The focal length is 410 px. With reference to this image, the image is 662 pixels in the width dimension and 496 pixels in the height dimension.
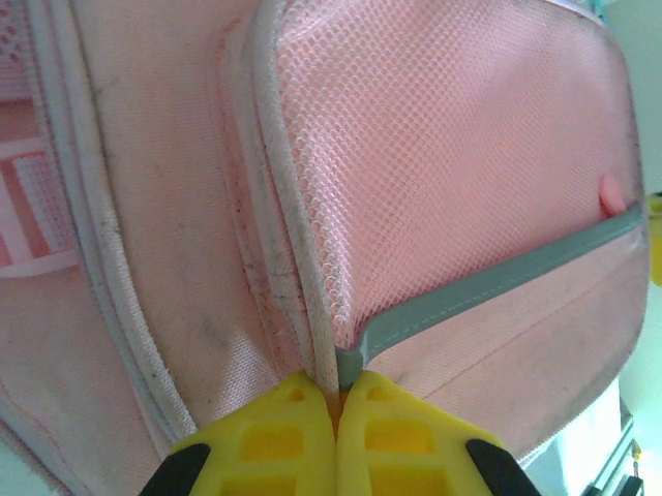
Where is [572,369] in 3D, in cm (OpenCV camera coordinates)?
(10.1, 5.2, 16.9)

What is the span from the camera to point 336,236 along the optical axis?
93mm

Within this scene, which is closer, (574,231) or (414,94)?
(414,94)

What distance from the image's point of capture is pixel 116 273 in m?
0.094

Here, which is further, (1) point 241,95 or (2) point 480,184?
(2) point 480,184

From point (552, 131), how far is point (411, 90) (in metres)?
0.084

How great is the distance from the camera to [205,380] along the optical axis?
0.109m

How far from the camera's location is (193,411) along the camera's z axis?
0.350 ft

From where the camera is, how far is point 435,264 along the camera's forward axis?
118mm

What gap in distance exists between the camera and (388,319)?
104mm

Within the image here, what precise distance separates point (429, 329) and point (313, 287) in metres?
0.048

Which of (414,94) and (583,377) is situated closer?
(414,94)

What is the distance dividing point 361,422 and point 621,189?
0.645ft

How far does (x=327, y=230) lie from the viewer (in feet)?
0.298

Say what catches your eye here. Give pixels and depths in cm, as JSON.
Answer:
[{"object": "white piping", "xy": [300, 247], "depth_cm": 8.7}]

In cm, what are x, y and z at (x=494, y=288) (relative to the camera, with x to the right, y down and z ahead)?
(5.3, 1.4, 13.2)

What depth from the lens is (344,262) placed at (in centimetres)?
9.4

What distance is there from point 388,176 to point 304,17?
1.65 inches
